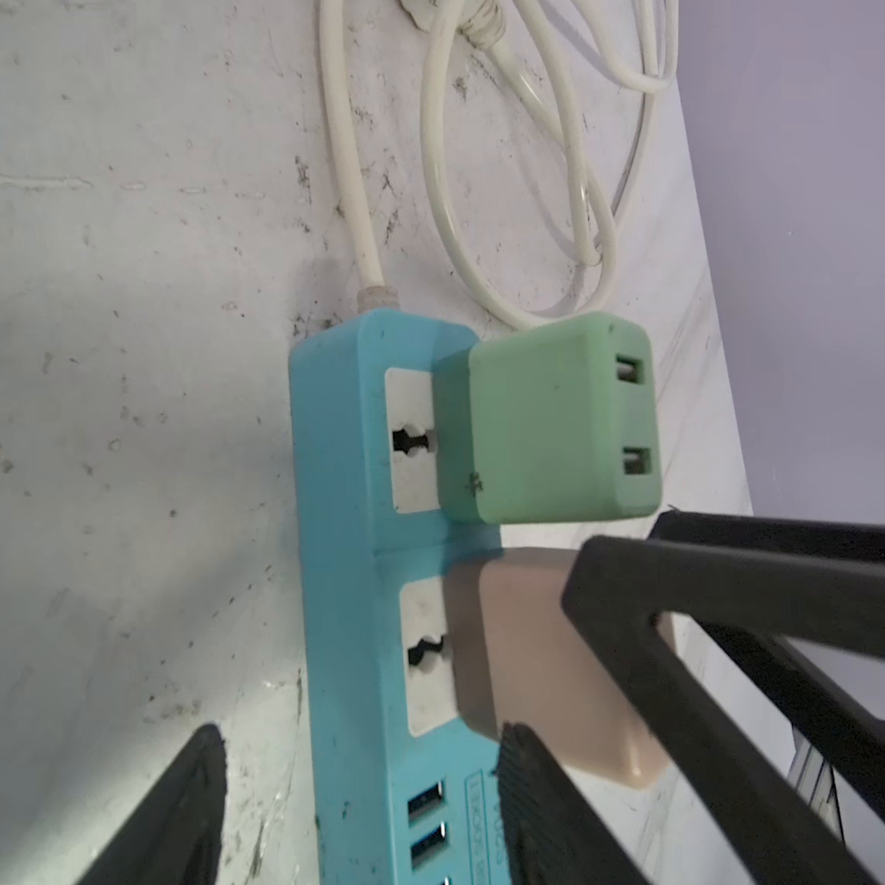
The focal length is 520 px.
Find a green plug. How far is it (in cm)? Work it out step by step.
Pixel: (547, 418)
Edges: (436, 428), (655, 412)
Span in the image = sqrt((655 - 436)^2 + (428 - 412)^2) = 220 px
Real span: about 4.9 cm
Distance from the camera = focal length * real span / span in the image = 520 * 4.9 / 220 = 11.6 cm
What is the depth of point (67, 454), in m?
0.111
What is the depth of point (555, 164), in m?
0.248
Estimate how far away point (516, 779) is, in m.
0.087
